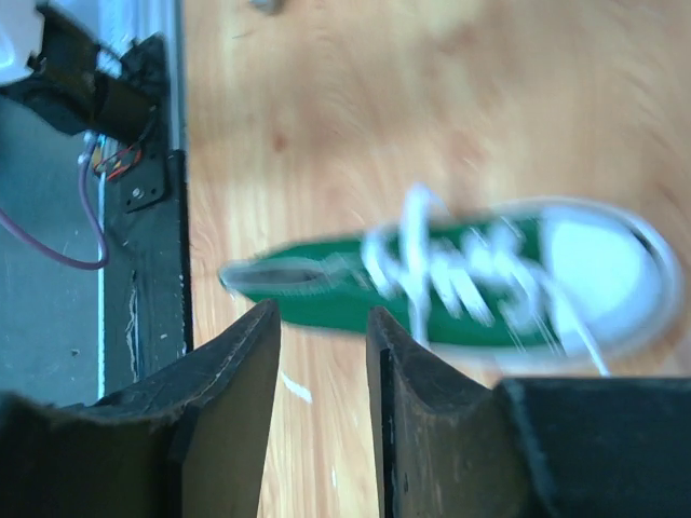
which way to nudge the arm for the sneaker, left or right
right

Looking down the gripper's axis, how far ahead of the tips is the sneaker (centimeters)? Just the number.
6

